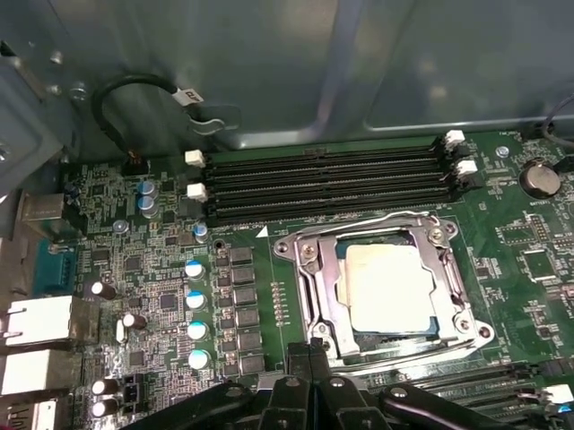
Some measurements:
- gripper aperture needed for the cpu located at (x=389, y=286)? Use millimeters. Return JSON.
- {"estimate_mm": 48}
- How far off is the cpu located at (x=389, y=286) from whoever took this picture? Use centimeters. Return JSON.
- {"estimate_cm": 17}
